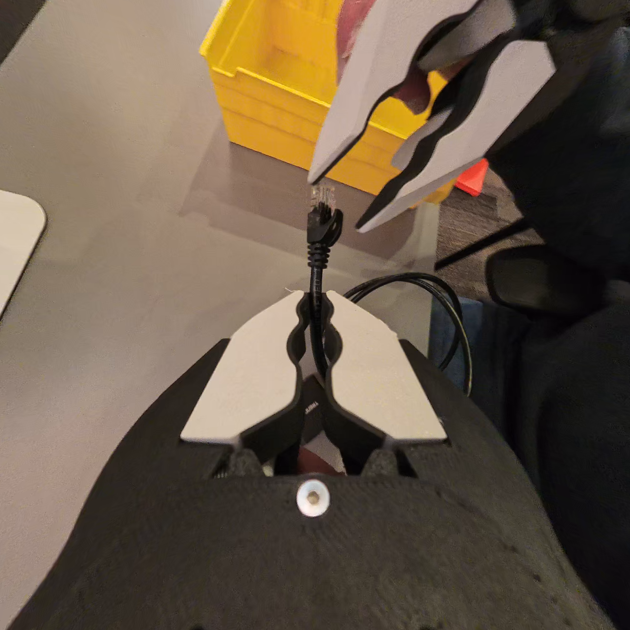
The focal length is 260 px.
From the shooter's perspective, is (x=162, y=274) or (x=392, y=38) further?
(x=162, y=274)

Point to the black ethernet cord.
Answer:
(316, 306)

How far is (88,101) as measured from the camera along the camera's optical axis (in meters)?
0.32

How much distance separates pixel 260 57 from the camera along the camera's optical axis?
36.2 cm

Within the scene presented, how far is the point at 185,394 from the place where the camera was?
7.4 centimetres

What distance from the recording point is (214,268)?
30.5cm

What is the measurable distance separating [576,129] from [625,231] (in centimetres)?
12.2

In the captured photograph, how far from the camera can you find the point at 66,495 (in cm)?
23.6

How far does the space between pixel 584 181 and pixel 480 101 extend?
7.63 inches

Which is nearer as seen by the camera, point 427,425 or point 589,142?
point 427,425

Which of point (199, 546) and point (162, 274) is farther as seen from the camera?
point (162, 274)

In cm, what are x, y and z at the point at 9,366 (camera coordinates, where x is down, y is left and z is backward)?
(4.8, 28.7, -24.8)

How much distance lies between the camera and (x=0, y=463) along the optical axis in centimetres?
23.2

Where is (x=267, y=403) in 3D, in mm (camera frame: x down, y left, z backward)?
(24, 13, -71)

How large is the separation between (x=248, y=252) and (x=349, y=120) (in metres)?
0.23

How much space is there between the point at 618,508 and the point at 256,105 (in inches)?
19.58

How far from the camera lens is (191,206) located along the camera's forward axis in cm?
31.6

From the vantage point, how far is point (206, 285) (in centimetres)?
30.0
